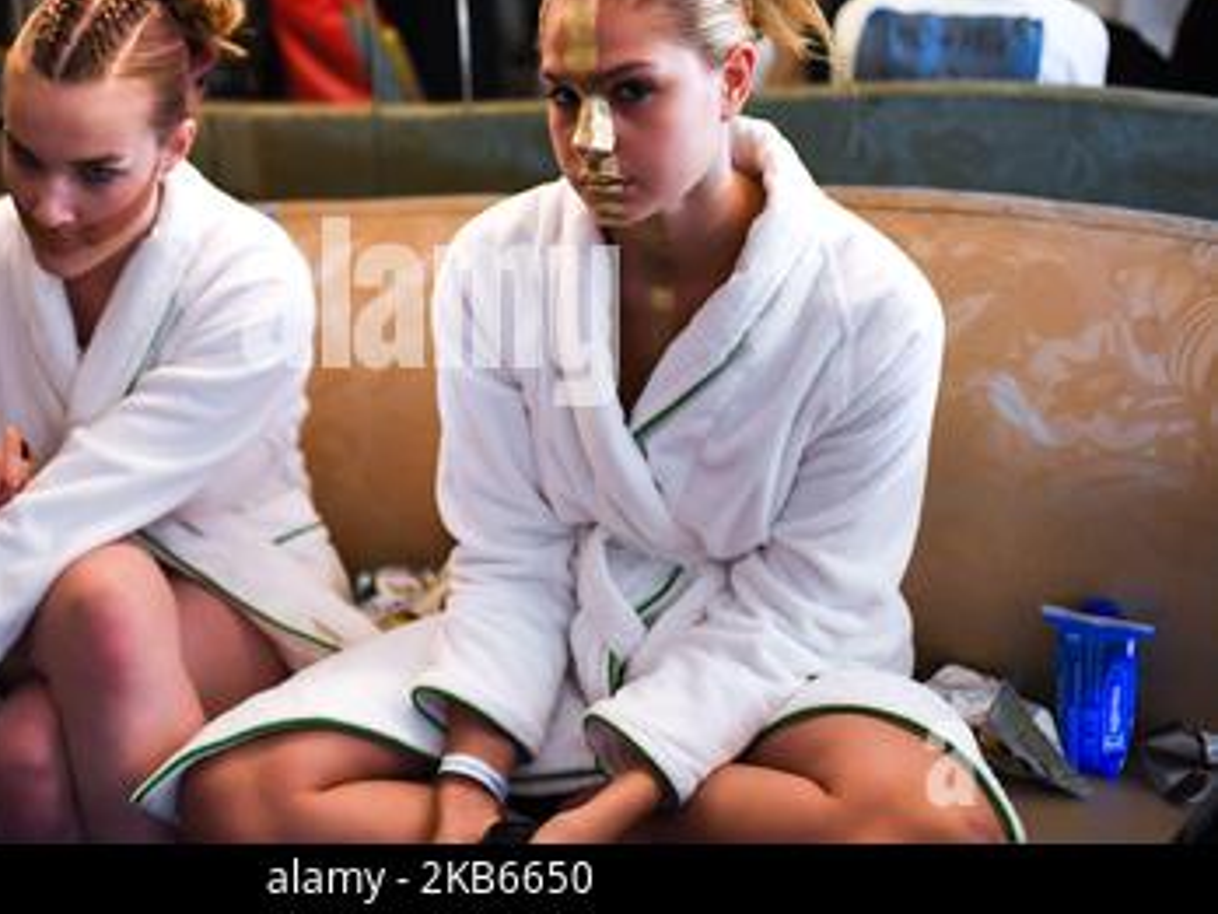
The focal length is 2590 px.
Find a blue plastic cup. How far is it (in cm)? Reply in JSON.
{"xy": [1097, 684], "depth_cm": 255.4}
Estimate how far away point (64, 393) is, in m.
2.627
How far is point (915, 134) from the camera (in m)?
2.781
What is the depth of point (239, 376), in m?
2.638
